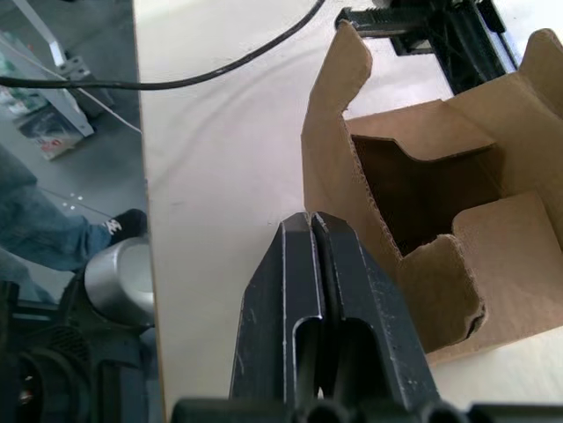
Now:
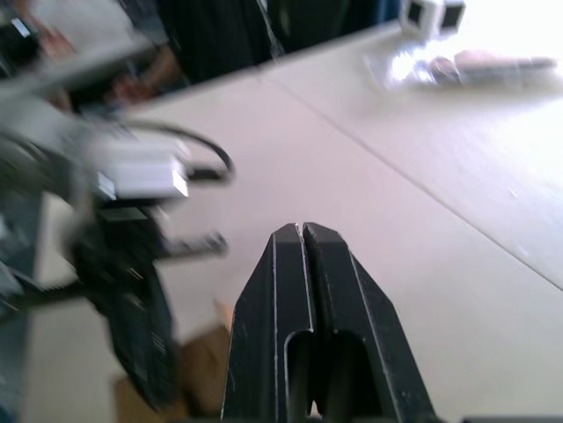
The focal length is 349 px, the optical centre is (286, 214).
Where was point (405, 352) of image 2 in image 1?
on the gripper
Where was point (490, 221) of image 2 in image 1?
out of view
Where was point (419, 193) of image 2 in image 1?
out of view
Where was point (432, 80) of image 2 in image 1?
out of view
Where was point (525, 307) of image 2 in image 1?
out of view
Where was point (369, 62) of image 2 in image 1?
out of view
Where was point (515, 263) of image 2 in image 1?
out of view
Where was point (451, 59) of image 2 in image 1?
out of view
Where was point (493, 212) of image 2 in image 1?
out of view
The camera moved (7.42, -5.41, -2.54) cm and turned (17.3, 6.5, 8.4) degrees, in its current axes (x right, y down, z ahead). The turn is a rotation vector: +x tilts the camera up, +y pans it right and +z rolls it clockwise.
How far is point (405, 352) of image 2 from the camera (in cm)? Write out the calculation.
Match in image 1: it moves with the camera, so can't triangulate
Depth by eye ~ 6.1 cm
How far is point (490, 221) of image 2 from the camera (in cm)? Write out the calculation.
Match in image 1: out of view, so can't triangulate
Depth by eye ~ 30.4 cm
